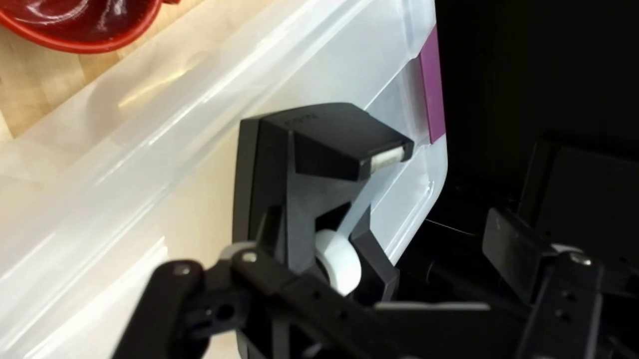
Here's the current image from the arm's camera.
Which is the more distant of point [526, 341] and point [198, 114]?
Point [198, 114]

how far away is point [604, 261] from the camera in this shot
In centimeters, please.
~54 centimetres

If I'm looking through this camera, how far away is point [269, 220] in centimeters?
~14 centimetres

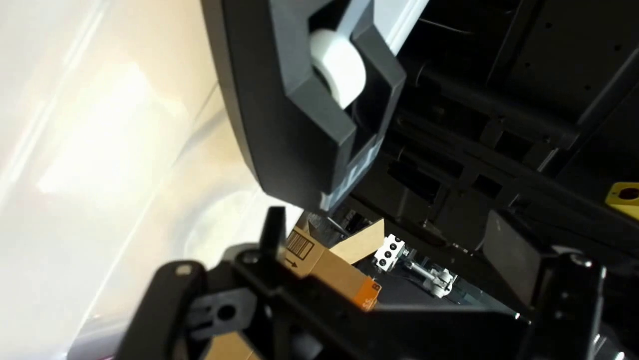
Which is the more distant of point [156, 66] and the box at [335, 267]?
The box at [335, 267]

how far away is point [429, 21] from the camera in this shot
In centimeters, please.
~70 centimetres

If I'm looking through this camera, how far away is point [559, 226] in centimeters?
~80 centimetres

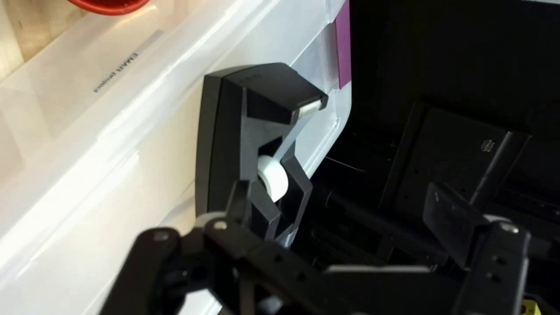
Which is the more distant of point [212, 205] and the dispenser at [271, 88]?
Point [212, 205]

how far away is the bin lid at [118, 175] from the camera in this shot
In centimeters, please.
~19 centimetres

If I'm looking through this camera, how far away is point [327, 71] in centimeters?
~36 centimetres

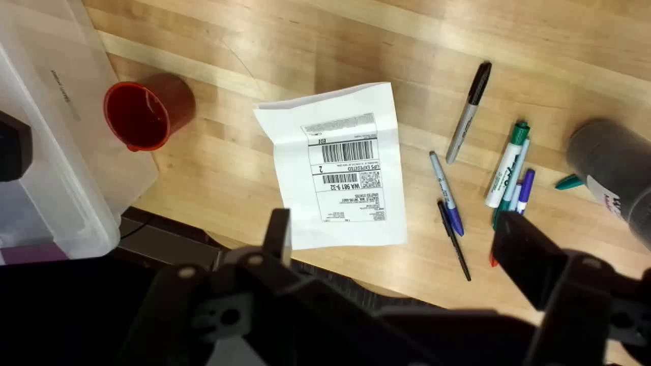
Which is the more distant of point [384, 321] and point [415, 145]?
Point [415, 145]

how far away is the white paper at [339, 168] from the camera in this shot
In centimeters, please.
~44 centimetres

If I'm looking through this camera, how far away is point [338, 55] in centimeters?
~46 centimetres

